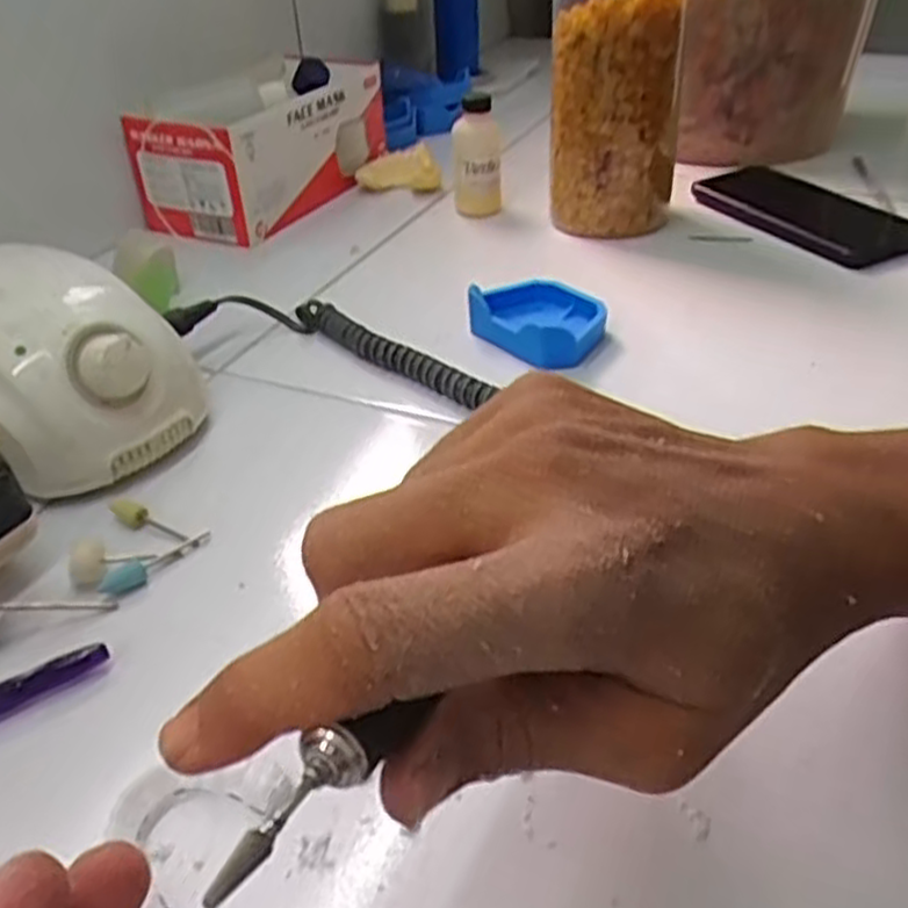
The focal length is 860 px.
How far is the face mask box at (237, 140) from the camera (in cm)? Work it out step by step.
Edges: (137, 193), (382, 109)
True size ≈ 20.7 cm
Size in the image = √((382 - 137)² + (193 - 109)²) = 259 px
Depth = focal length · true size / size in the image = 860 · 20.7 / 259 = 68.7 cm
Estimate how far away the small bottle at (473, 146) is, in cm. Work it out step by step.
Edges: (476, 90), (476, 218)
True size ≈ 9.5 cm
Size in the image = 218 - 90 = 128 px
Depth = focal length · true size / size in the image = 860 · 9.5 / 128 = 63.8 cm
